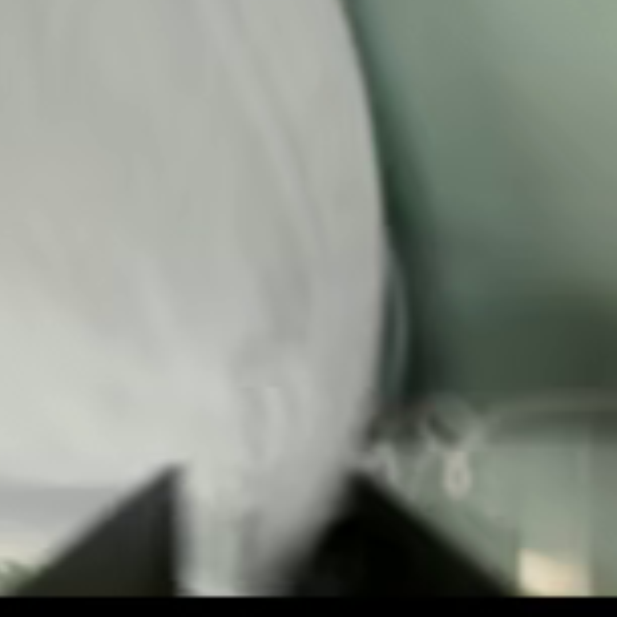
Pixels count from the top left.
1. Which one is more distant from the lens: point x=554, y=449 or point x=554, y=22?
[1] point x=554, y=22 [2] point x=554, y=449
2
2. Distance from camera to point x=135, y=546: does it exceed 8 centimetres?
[1] No [2] Yes
2
3. Looking at this photo, what's the depth of point x=14, y=22?
[1] 58.7 centimetres [2] 8.3 centimetres [3] 30.5 centimetres [4] 15.9 centimetres
4
4. Order point x=82, y=30 and point x=502, y=485 by distance to the camera: which is closest?
[1] point x=502, y=485 [2] point x=82, y=30
2
5. At what distance from the camera does point x=437, y=50 appear?
[1] 5.4 centimetres [2] 3.6 centimetres [3] 8.3 centimetres [4] 12.6 centimetres
4
